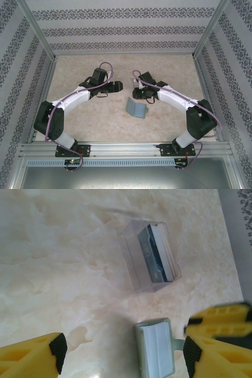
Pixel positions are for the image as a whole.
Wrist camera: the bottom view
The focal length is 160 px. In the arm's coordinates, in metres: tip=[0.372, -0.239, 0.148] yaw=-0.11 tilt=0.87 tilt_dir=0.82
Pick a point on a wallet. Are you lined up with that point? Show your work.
Wallet: at (155, 350)
Going straight down, the gripper lands at: (64, 328)
Gap right in the picture ≈ 0.153 m
Gap up in the picture ≈ -0.041 m
Picture right, in the arm's axes = (cos(yaw), sin(yaw)) = (cos(-0.11), sin(-0.11)) = (0.994, -0.110)
Picture up, in the arm's axes = (-sin(yaw), cos(yaw)) = (0.110, 0.994)
Move = gap right × picture right + gap up × picture up = 0.153 × (0.994, -0.110) + (-0.041) × (0.110, 0.994) = (0.148, -0.058) m
Target = tip + move = (0.372, -0.239) + (0.148, -0.058) = (0.520, -0.297) m
Length of the move = √(0.148² + (-0.058)²) = 0.159 m
Lined up (within 0.02 m)? 0.159 ≥ 0.02, so no
